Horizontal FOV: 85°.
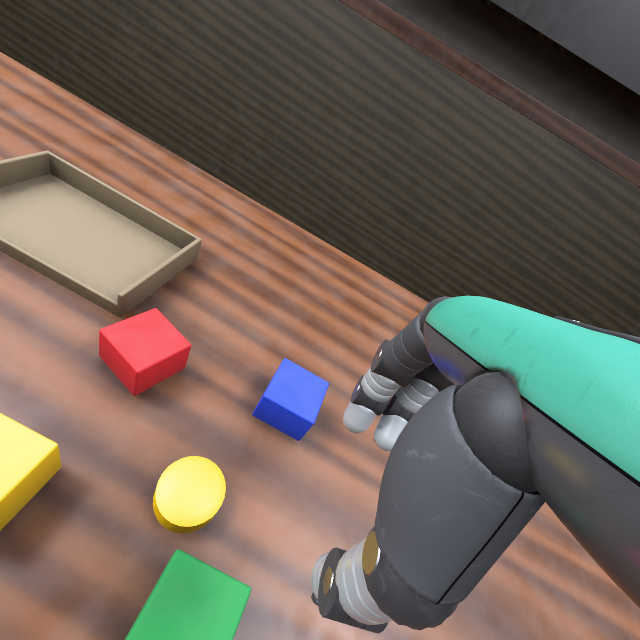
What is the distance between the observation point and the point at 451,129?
146.5 cm

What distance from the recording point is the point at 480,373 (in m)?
0.102

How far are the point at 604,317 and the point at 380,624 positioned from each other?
6.933ft

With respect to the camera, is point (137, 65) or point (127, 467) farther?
point (137, 65)

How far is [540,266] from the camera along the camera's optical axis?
1.675 m

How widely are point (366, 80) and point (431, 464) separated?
171.8 cm

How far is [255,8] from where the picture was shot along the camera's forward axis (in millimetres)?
1423

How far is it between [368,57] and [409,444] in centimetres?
171.3

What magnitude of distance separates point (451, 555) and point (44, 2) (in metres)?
2.565

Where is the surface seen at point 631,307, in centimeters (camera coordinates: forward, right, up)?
(166.2, 148.0, 5.9)

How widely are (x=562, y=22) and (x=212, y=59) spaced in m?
1.355

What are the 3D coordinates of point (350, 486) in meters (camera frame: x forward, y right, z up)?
(0.348, 0.030, -0.166)

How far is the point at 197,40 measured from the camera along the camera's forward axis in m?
1.549

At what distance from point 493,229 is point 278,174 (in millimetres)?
1085

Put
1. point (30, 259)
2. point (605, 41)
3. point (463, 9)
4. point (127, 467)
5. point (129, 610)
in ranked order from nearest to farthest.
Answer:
1. point (129, 610)
2. point (127, 467)
3. point (30, 259)
4. point (605, 41)
5. point (463, 9)

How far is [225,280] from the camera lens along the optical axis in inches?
18.65

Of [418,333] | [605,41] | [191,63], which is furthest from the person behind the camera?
[191,63]

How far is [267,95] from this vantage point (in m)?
1.594

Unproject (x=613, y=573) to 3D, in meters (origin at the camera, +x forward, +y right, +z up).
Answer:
(0.062, 0.052, -0.045)

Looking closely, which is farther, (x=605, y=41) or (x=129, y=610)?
(x=605, y=41)

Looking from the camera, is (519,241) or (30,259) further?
(519,241)

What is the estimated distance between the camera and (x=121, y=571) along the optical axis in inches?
9.34

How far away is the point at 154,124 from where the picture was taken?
5.996 ft
